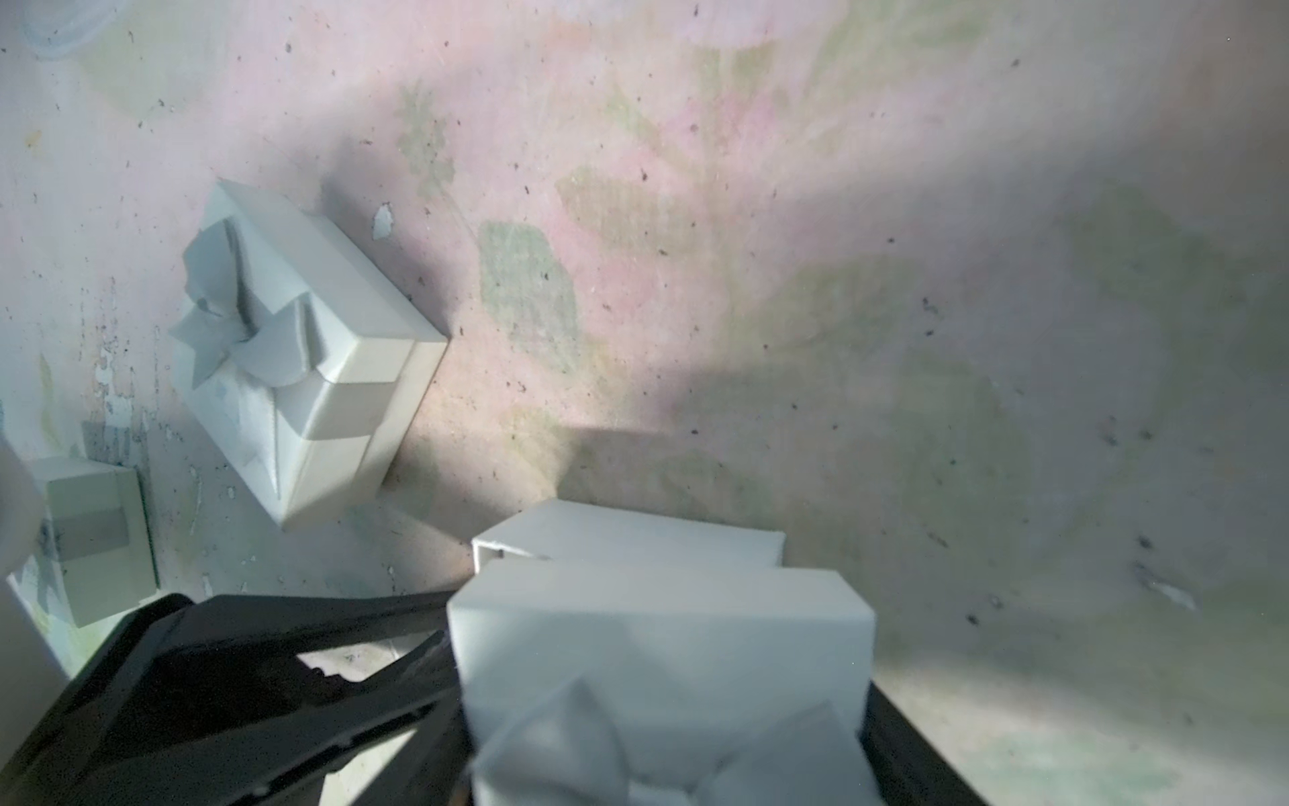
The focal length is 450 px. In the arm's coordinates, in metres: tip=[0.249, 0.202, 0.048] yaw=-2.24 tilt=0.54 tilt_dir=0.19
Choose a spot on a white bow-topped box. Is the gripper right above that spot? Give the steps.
White bow-topped box: at (299, 363)
Going straight down, the gripper lands at: (706, 596)
Offset right in the image ≈ -0.099 m
Offset up in the image ≈ 0.061 m
Image right, in the arm's axes = (cos(yaw), sin(yaw)) = (cos(-2.24), sin(-2.24)) = (-0.620, -0.784)
Image up, in the arm's axes = (-sin(yaw), cos(yaw)) = (0.784, -0.620)
Move = offset right × image right + offset up × image up = -0.099 × (-0.620, -0.784) + 0.061 × (0.784, -0.620) = (0.109, 0.040) m
New position = tip + move = (0.249, 0.202) + (0.109, 0.040) = (0.358, 0.242) m
Length of the move = √(0.109² + 0.040²) = 0.116 m
Lined up (within 0.02 m)? 0.116 ≥ 0.02, so no
